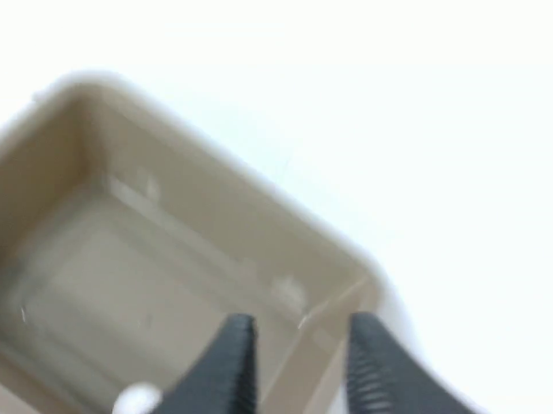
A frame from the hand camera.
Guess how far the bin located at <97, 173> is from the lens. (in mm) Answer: 455 mm
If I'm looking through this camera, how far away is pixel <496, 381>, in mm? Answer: 468 mm
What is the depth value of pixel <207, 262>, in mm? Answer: 465 mm
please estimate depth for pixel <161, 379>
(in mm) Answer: 408 mm
